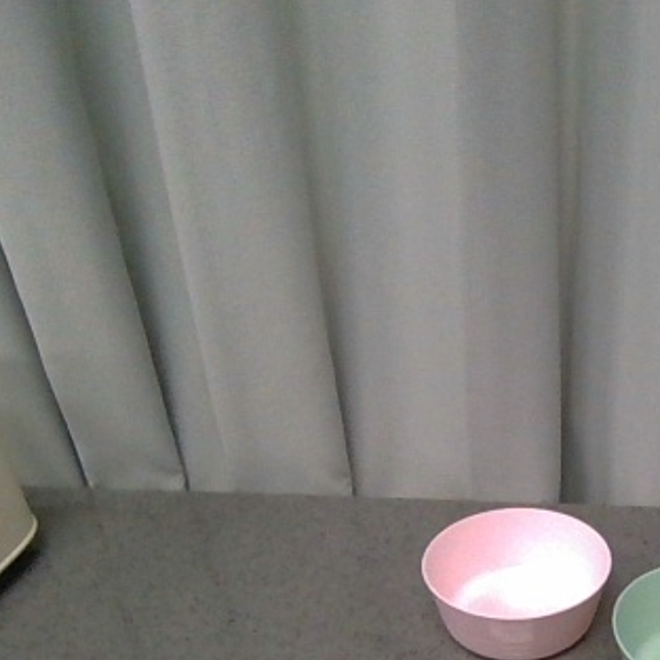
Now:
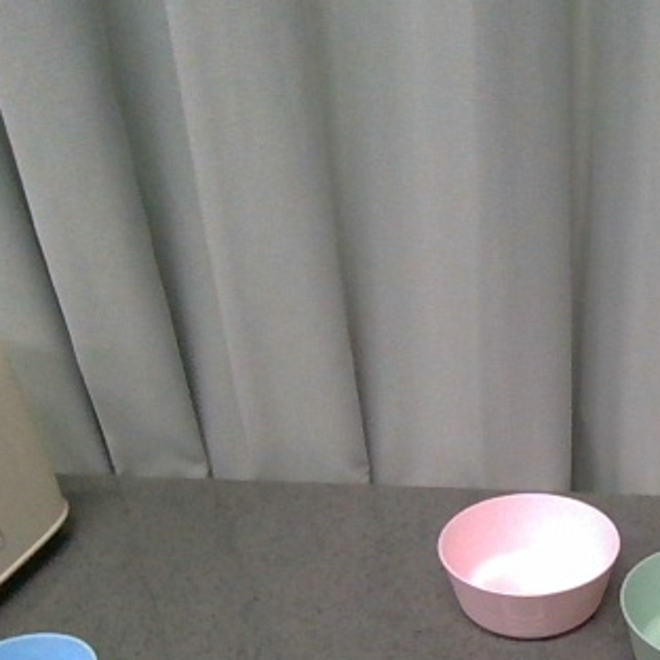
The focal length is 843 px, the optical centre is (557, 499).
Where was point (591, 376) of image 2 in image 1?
[581, 383]
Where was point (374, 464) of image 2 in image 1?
[356, 475]
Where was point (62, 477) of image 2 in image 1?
[30, 491]
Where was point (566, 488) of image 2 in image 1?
[555, 499]
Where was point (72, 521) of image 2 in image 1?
[41, 538]
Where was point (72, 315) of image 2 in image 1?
[39, 322]
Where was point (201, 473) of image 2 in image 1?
[177, 485]
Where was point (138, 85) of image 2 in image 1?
[103, 82]
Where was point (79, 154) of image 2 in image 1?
[41, 155]
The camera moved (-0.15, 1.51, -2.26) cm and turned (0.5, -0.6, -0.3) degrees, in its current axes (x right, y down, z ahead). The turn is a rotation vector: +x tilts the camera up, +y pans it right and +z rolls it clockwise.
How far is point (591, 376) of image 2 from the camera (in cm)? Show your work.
In image 1: (581, 383)
Lens distortion: small
Without the rotation = (581, 383) rotated by (-0.5, 0.6, 0.3) degrees = (590, 391)
Disparity in y = 391 − 376 = 15 px
Pixels from centre = 391 − 499 = -108 px
Depth = (focal length × move down − pixels from centre × move ahead) ÷ disparity = (843 × 1.51 − (-108) × (-2.26)) ÷ 15 = (1272.93 − 244.08) ÷ 15 = 1028.85 ÷ 15 = 68.6 cm
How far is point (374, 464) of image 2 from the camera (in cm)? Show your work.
In image 1: (356, 475)
Lens distortion: small
Without the rotation = (356, 475) rotated by (-0.5, 0.6, 0.3) degrees = (365, 481)
Disparity in y = 481 − 464 = 17 px
Pixels from centre = 481 − 499 = -18 px
Depth = (focal length × move down − pixels from centre × move ahead) ÷ disparity = (843 × 1.51 − (-18) × (-2.26)) ÷ 17 = (1272.93 − 40.68) ÷ 17 = 1232.25 ÷ 17 = 72.5 cm
